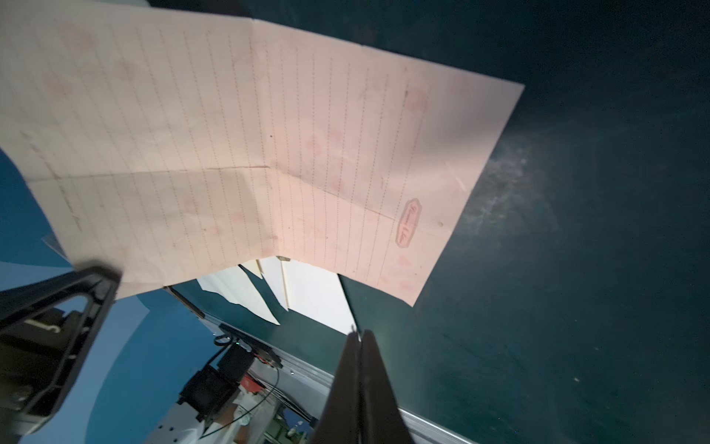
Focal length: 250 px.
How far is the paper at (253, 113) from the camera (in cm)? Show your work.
True size ≈ 13.5 cm
Edges: (239, 263), (263, 22)
Size in pixels = √((263 - 239)² + (263 - 22)²) = 242 px
Depth = focal length · true size / size in pixels = 250 · 13.5 / 242 = 13.9 cm
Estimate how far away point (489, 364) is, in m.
0.171
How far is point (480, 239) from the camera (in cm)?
11.5
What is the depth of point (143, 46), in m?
0.102
